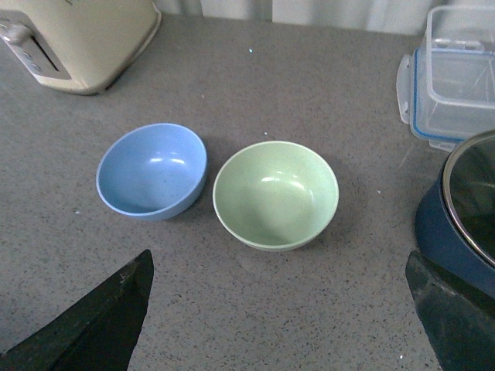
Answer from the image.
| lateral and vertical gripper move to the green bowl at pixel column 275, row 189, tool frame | 0.03 meters to the right, 0.13 meters down |
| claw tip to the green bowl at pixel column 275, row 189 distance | 0.29 meters |
